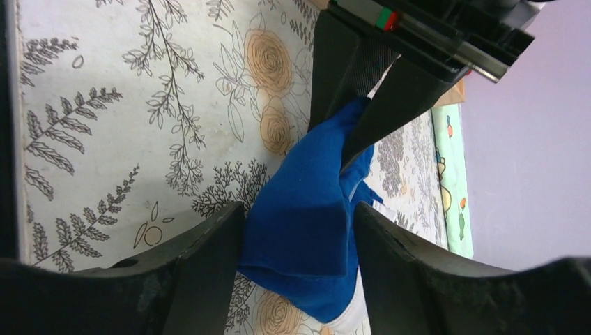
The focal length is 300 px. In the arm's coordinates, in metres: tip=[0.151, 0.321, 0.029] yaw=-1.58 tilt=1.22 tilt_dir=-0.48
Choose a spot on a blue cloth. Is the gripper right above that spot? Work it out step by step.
Blue cloth: at (298, 261)
Going straight down, the gripper lands at: (296, 208)
Offset right in the picture ≈ -0.012 m
Offset up in the picture ≈ -0.023 m
Picture right, in the arm's axes = (cos(yaw), sin(yaw)) = (cos(-1.58), sin(-1.58)) = (-0.009, -1.000)
Picture up, in the arm's axes = (-sin(yaw), cos(yaw)) = (1.000, -0.009)
Move = offset right · picture right + offset up · picture up = -0.012 · (-0.009, -1.000) + (-0.023) · (1.000, -0.009) = (-0.023, 0.012) m
Goal = tip + move = (0.151, 0.321) + (-0.023, 0.012) = (0.128, 0.333) m
Distance to move = √((-0.023)² + 0.012²) = 0.026 m
Lined up (within 0.02 m)? 0.026 ≥ 0.02, so no
